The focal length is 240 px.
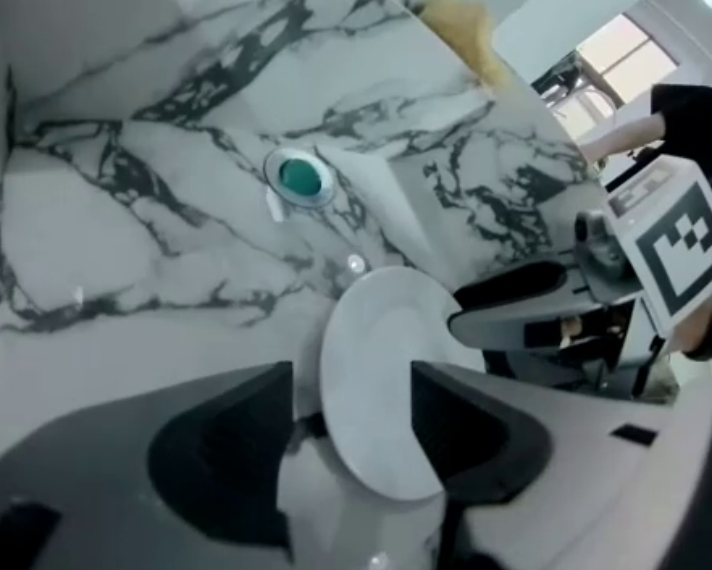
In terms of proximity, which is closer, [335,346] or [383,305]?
[335,346]

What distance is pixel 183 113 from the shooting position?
115 mm

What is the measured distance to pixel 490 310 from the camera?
15.8 cm

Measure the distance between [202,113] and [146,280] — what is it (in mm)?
115

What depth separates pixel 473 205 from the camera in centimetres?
25.9

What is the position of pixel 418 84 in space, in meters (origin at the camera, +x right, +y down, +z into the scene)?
(0.053, -0.162, 0.155)

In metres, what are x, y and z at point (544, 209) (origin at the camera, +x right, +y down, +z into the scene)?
(0.194, -0.071, 0.203)

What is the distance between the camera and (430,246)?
0.788 ft

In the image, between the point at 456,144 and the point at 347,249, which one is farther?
the point at 456,144

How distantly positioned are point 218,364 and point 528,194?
11.65 inches

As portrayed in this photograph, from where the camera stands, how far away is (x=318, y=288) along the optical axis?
15.1 centimetres

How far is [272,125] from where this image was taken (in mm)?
155

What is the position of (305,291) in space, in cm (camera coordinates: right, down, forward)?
(-3.0, 0.4, 14.5)

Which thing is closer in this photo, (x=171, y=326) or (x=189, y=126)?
(x=171, y=326)

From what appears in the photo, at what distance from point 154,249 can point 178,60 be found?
4.15 inches

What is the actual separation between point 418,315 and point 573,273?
0.118 meters

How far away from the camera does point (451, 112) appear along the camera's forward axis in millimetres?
199

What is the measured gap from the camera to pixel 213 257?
119mm

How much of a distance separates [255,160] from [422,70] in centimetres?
14.7

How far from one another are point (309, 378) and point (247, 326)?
0.043 metres

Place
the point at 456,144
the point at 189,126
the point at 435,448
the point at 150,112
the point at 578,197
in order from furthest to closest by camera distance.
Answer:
the point at 456,144 > the point at 578,197 > the point at 189,126 > the point at 150,112 > the point at 435,448

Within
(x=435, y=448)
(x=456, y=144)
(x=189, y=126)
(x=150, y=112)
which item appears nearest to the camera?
(x=435, y=448)

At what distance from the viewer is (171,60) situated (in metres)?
0.078
